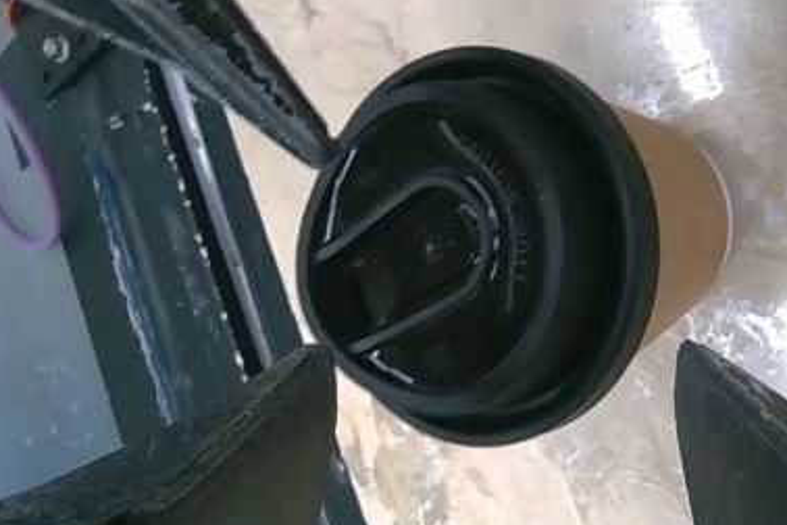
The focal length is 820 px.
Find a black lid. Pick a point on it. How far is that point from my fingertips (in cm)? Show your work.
Where the fingertips would meet: at (502, 361), depth ≈ 14.9 cm
Black lid: at (459, 240), depth ≈ 17.2 cm
Forward = object depth - fingertip depth = 17.2 - 14.9 = 2.3 cm
Right of the fingertips ≈ -0.9 cm
Down from the fingertips ≈ -2.2 cm
Total distance = √(forward² + right² + down²) = √(2.3² + (-0.9)² + (-2.2)²) = 3.3 cm
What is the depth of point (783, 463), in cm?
8.9
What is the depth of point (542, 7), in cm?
27.6
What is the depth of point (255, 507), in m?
0.102
